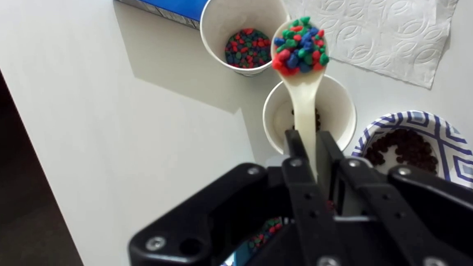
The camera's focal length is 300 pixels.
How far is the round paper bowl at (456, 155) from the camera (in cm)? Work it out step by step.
Real size: about 13.1 cm
Edges: (362, 134), (472, 155)
Size in the image = sqrt((472 - 362)^2 + (155 - 134)^2) = 112 px
Depth = focal length * real size / size in the image = 300 * 13.1 / 112 = 35.1 cm
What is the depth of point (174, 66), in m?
0.406
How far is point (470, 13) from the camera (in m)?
0.397
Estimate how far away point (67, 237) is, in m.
1.162
